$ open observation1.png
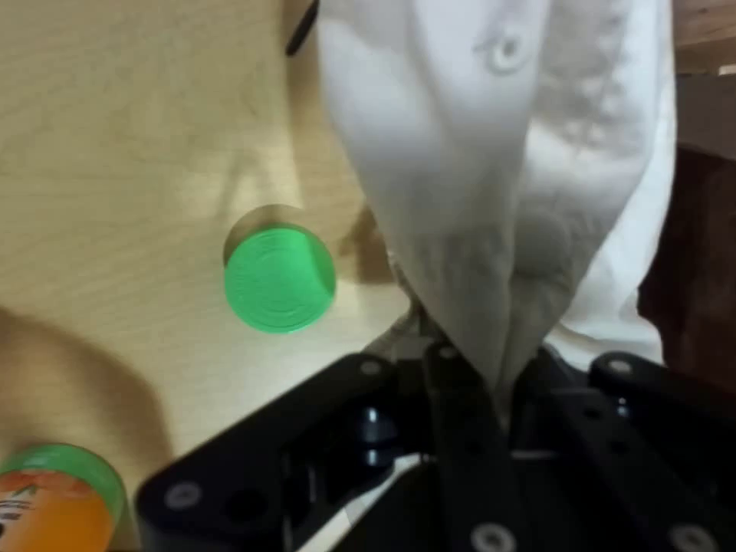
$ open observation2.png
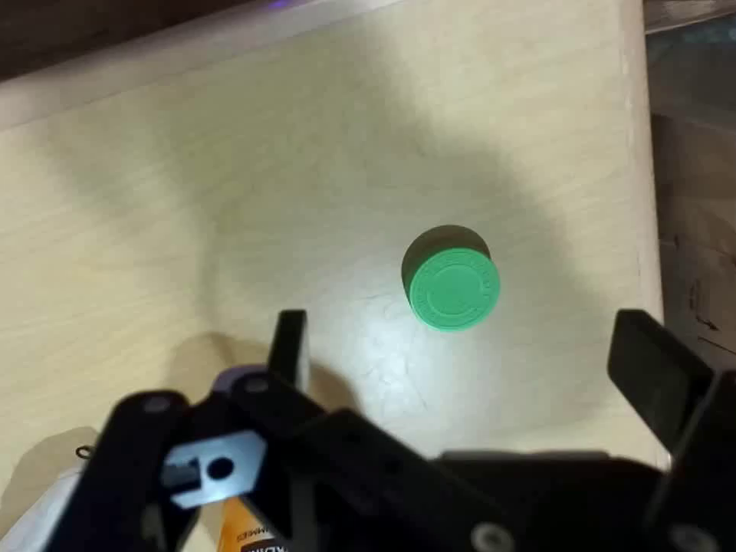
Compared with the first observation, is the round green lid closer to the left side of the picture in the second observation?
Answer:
No
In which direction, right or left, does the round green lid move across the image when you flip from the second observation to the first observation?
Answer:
Left
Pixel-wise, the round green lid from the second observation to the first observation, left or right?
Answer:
Left
